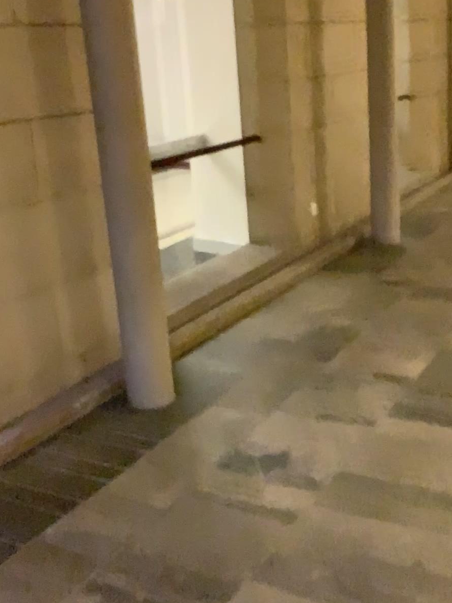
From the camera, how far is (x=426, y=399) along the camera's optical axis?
363 centimetres

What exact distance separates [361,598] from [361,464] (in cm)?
79

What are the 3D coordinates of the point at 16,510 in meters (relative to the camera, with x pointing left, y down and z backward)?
(0.75, 0.75, -2.95)

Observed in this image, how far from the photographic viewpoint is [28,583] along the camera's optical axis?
2518 millimetres

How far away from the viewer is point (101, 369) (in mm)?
4127

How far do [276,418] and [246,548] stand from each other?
3.22 ft

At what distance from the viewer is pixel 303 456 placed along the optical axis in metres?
3.20

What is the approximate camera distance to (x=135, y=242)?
351 cm

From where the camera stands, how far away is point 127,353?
366 centimetres

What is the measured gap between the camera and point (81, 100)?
13.2ft

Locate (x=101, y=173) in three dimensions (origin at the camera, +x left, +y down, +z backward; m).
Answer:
(0.54, -0.55, -3.50)

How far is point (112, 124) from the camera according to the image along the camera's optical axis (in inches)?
133

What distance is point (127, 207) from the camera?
347 centimetres

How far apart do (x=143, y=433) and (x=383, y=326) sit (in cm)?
171

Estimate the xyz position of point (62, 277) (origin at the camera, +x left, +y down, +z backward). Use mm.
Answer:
(794, -119, -3983)
